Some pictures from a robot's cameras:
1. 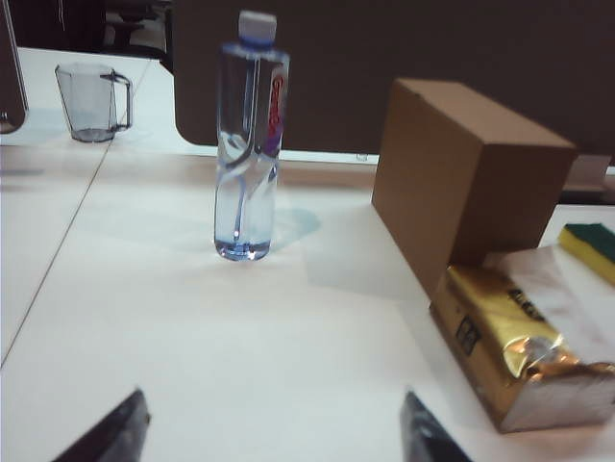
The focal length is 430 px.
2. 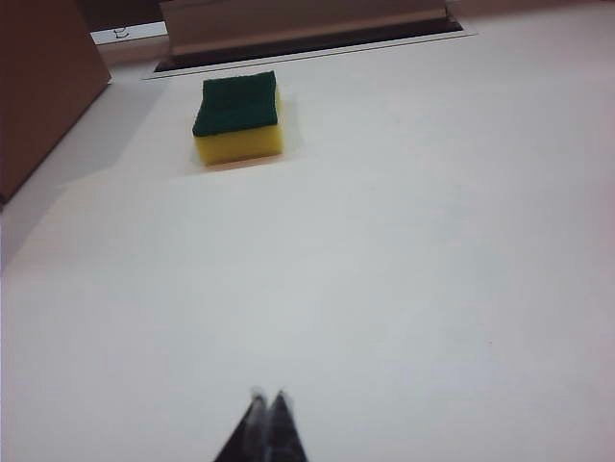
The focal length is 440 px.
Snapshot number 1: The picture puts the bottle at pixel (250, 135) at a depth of 40 cm.
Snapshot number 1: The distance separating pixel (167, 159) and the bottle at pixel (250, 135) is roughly 33 cm.
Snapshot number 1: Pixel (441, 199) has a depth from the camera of 43 cm.
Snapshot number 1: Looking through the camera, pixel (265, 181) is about 44 cm away.
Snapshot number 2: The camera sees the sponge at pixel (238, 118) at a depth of 36 cm.
